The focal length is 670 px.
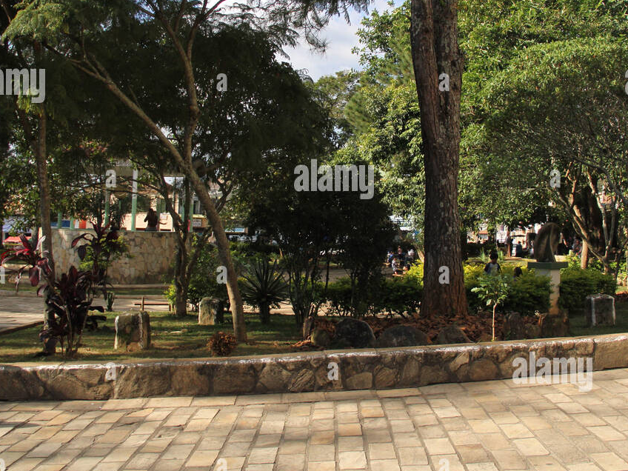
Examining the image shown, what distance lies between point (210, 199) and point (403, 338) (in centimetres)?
368

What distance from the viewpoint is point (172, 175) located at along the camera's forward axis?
13.5 meters

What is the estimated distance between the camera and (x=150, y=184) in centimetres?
1430

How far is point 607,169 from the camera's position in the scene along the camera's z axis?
43.5 ft

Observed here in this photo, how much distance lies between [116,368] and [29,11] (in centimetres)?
405

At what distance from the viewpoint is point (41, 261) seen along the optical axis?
28.3 ft

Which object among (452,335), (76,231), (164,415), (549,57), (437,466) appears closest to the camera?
(437,466)

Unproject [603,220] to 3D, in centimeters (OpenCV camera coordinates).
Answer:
(693, -36, 1571)

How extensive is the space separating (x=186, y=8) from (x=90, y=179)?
5.51 meters

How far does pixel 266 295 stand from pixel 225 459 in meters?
7.45

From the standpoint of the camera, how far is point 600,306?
38.5ft

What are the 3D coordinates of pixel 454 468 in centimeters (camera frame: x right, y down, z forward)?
(95, 157, 452)

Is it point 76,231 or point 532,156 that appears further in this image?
point 76,231

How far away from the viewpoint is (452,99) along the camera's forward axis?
9842 millimetres

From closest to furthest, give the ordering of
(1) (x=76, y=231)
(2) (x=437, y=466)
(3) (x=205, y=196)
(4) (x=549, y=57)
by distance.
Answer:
(2) (x=437, y=466) → (3) (x=205, y=196) → (4) (x=549, y=57) → (1) (x=76, y=231)

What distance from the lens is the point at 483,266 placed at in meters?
18.0

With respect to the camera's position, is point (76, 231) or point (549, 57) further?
point (76, 231)

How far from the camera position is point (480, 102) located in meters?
14.2

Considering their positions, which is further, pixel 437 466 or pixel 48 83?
pixel 48 83

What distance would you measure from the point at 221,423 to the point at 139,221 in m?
27.3

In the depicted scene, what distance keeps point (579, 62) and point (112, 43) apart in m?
8.57

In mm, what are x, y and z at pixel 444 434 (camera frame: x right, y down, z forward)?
(1022, 1551, 5224)

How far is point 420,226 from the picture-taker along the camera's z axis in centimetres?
2177
